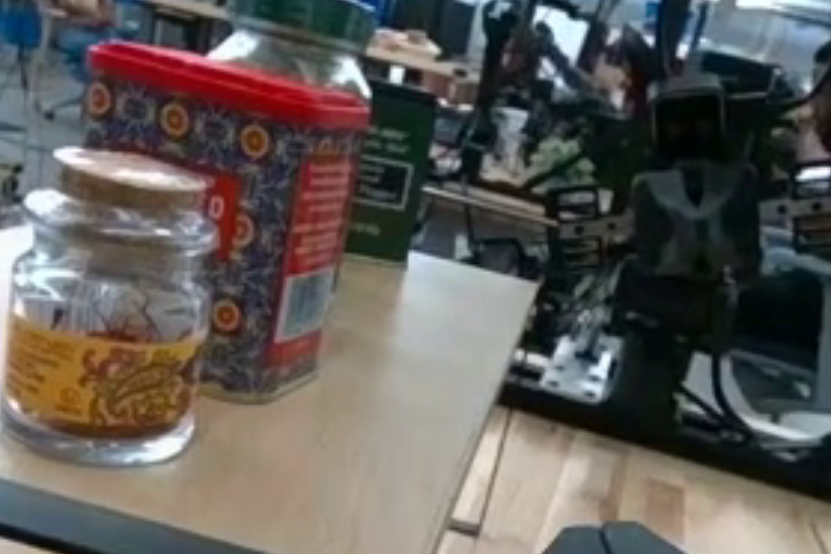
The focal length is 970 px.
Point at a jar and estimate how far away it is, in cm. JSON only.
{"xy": [108, 314], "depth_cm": 20.0}
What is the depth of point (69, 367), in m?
0.20
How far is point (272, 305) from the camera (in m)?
0.25
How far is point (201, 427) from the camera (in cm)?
23.7
